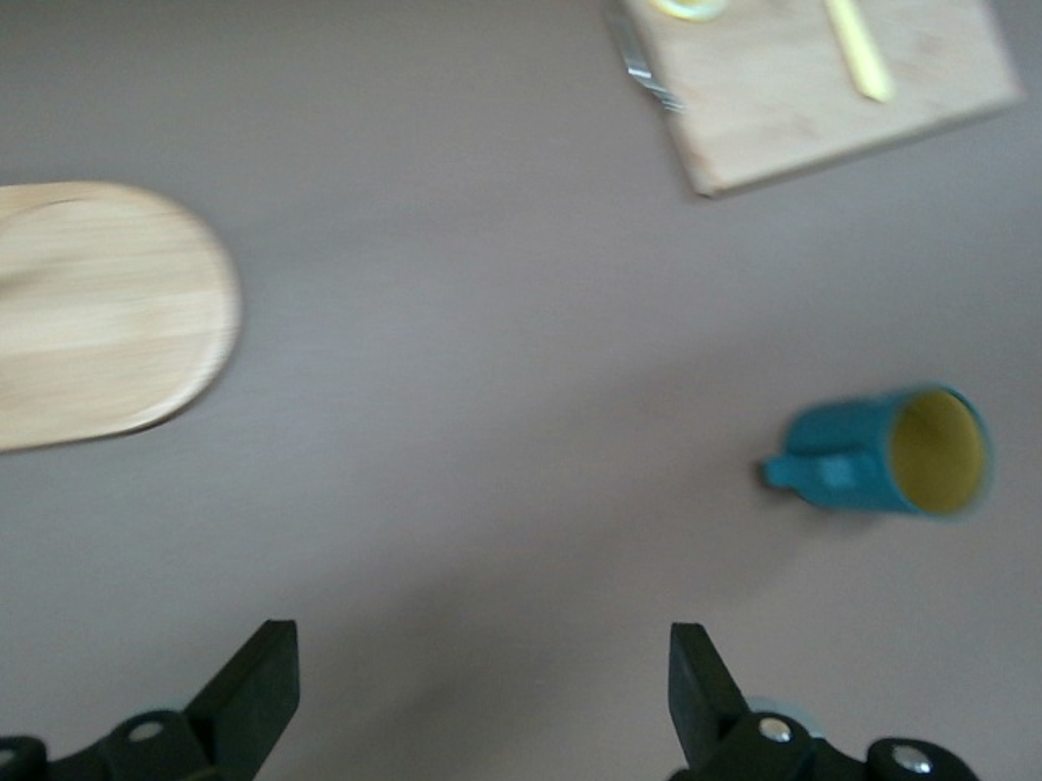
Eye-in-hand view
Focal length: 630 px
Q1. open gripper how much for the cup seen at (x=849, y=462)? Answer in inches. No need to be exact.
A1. Close to 3 inches.

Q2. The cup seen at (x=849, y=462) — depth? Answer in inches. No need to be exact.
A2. Close to 15 inches.

